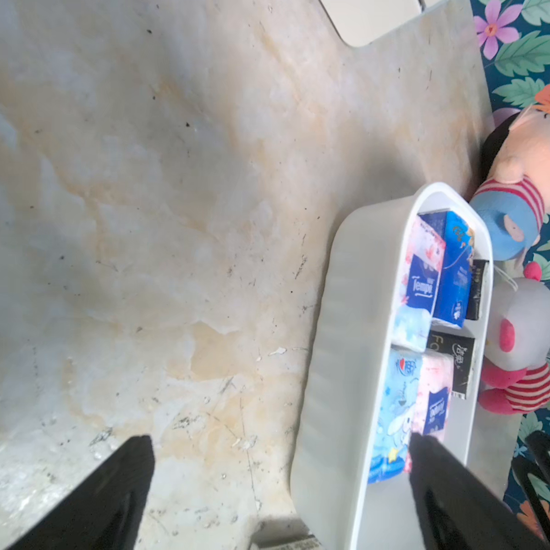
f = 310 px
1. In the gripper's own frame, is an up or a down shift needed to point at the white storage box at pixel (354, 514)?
Down.
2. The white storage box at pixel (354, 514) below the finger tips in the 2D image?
Yes.
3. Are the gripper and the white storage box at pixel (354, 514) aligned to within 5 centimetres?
No.
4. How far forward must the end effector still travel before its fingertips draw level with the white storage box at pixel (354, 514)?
Approximately 2.7 centimetres.
